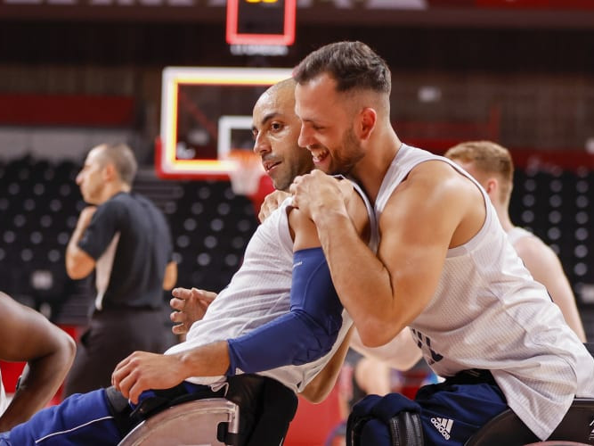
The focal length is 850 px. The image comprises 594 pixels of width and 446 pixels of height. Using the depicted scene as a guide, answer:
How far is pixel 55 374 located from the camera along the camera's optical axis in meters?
2.63

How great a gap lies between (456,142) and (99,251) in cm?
1098

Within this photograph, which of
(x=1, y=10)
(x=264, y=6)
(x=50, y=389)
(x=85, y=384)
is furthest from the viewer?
(x=1, y=10)

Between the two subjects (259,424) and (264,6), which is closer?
(259,424)

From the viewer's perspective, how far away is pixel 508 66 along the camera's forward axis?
16.4 meters

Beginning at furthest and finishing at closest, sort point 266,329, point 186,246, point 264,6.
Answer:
point 186,246 > point 264,6 > point 266,329

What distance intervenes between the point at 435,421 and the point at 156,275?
2.72m

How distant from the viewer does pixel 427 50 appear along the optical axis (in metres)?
16.5

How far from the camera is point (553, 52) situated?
644 inches

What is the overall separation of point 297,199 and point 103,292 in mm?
2603

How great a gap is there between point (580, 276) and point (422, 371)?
479 centimetres

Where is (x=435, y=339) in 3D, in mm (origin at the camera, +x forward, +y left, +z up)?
(2388, -390, -326)

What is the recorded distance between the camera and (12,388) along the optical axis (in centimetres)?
708

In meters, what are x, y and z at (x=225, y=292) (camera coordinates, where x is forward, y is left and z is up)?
(2.37, 0.20, -0.19)

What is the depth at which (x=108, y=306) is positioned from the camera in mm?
4535

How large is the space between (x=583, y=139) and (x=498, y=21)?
273 centimetres

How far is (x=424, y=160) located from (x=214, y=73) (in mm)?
6632

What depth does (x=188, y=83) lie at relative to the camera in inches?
378

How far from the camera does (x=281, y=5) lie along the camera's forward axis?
21.4 feet

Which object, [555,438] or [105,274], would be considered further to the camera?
[105,274]

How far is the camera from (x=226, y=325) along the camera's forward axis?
2.29m

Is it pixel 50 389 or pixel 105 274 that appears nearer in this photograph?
pixel 50 389

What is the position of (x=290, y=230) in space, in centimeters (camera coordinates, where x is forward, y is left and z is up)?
(234, 2, -2)
